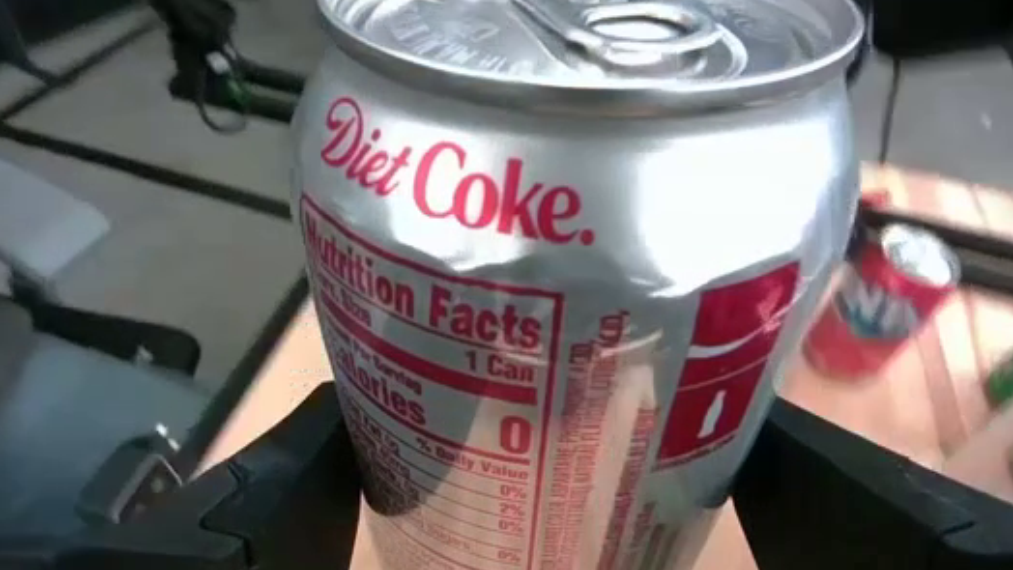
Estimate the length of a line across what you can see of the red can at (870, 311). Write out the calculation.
True size ≈ 12.9 cm
Edges: (820, 370), (935, 237)
Size in the image = sqrt((935 - 820)^2 + (370 - 237)^2) = 176 px
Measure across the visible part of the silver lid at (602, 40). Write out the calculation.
True size ≈ 4.7 cm
Edges: (335, 40), (857, 40)
Size in the image = 857 - 335 = 522 px
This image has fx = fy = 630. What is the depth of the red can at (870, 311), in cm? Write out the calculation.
Depth = focal length * true size / size in the image = 630 * 12.9 / 176 = 46.2 cm
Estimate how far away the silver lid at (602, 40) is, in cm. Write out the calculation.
Depth = focal length * true size / size in the image = 630 * 4.7 / 522 = 5.7 cm
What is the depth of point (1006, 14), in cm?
17.3
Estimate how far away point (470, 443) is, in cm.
6.7
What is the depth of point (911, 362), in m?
0.532
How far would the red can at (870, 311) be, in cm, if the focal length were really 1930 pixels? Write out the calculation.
Depth = focal length * true size / size in the image = 1930 * 12.9 / 176 = 141.5 cm
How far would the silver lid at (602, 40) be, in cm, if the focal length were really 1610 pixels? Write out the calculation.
Depth = focal length * true size / size in the image = 1610 * 4.7 / 522 = 14.5 cm
